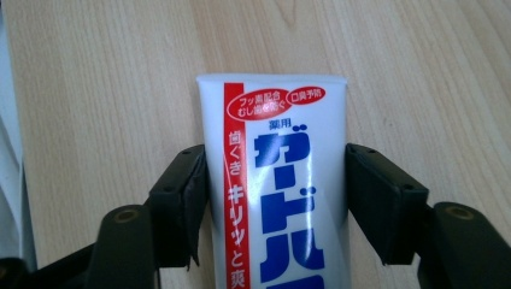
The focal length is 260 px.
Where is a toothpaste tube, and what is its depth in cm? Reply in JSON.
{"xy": [274, 119], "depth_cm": 9.5}
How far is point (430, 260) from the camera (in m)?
0.06
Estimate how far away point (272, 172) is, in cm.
8.7
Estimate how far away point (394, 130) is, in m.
0.11
